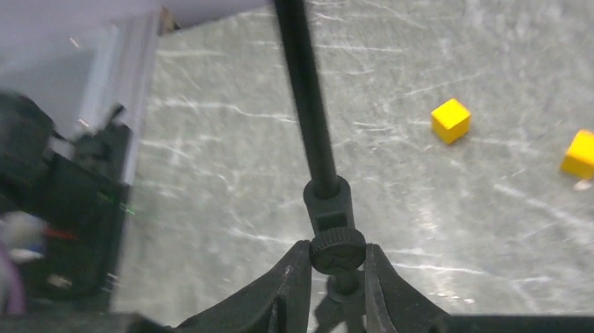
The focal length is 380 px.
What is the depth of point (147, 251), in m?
0.38
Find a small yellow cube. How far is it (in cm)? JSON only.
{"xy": [450, 123], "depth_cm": 33.3}
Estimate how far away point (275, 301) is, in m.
0.09
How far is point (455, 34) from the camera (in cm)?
40.7
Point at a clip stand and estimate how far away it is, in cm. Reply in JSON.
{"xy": [339, 242], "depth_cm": 14.1}
